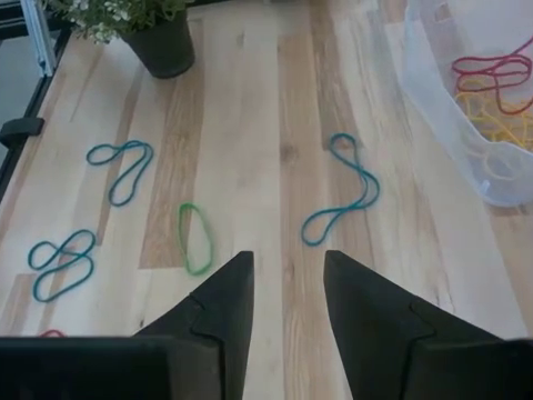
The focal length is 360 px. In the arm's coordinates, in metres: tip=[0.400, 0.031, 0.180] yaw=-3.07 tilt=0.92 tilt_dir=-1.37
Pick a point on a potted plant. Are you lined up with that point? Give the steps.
Potted plant: pixel (149, 21)
Where the gripper would land if it went straight down: (311, 358)
Offset right in the image ≈ -0.140 m
Offset up in the image ≈ 0.313 m
Image right, in the arm's axes = (cos(yaw), sin(yaw)) = (cos(-3.07), sin(-3.07)) = (-0.997, -0.072)
Image up, in the arm's axes = (-sin(yaw), cos(yaw)) = (0.072, -0.997)
Move = offset right * image right + offset up * image up = -0.140 * (-0.997, -0.072) + 0.313 * (0.072, -0.997) = (0.162, -0.302) m
Goal = tip + move = (0.400, 0.031) + (0.162, -0.302) = (0.562, -0.271) m
Distance to move = sqrt(0.162^2 + (-0.302)^2) = 0.343 m
Lined up (within 0.02 m)? 0.343 >= 0.02, so no
